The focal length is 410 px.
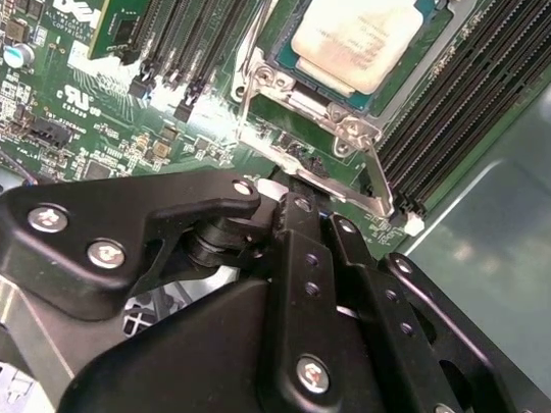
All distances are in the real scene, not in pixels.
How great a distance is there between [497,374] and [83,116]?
0.188 m

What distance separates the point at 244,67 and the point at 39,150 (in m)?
0.111

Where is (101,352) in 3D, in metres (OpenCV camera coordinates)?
(-0.027, 0.023, 0.063)

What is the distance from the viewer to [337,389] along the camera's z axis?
63 mm

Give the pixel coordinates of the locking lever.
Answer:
(362, 200)

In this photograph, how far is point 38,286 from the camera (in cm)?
6.7

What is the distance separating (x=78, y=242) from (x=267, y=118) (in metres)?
0.132

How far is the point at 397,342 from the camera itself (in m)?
0.079

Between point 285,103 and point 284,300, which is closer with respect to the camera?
point 284,300

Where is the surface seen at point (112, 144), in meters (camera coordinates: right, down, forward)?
(-0.079, -0.030, 0.196)

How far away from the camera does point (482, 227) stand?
0.186 meters

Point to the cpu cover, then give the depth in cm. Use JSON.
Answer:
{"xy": [358, 21], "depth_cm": 16.0}

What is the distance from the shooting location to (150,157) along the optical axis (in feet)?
0.652

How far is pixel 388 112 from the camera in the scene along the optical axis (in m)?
0.186

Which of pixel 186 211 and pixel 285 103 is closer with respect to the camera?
pixel 186 211

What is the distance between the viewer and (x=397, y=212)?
0.198 metres

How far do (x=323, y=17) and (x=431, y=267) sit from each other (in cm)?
12.9

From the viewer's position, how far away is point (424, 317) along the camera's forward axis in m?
0.107

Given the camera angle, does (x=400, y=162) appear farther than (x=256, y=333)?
Yes
